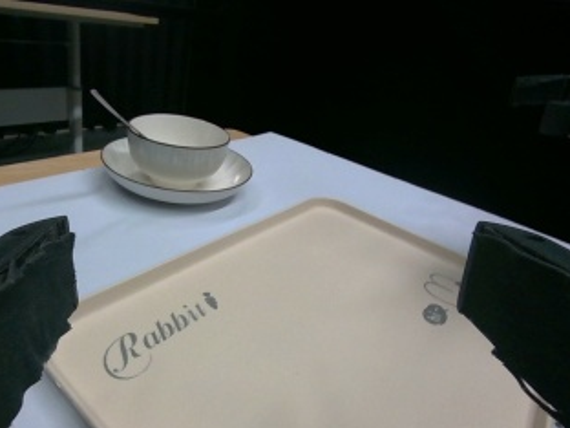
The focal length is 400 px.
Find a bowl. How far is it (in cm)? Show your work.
Pixel: (179, 154)
Endpoints: (129, 141), (224, 160)
Span in the image = √((224 − 129)² + (160 − 141)²) = 97 px
Actual span ≈ 10.3 cm
Depth = focal length × actual span ÷ span in the image = 400 × 10.3 ÷ 97 = 42.5 cm
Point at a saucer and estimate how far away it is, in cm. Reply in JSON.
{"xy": [163, 194], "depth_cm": 40.8}
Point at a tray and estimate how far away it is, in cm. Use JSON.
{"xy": [293, 333], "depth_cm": 29.0}
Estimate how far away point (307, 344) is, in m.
0.282
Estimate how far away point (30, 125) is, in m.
2.131
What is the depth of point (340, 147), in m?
1.286
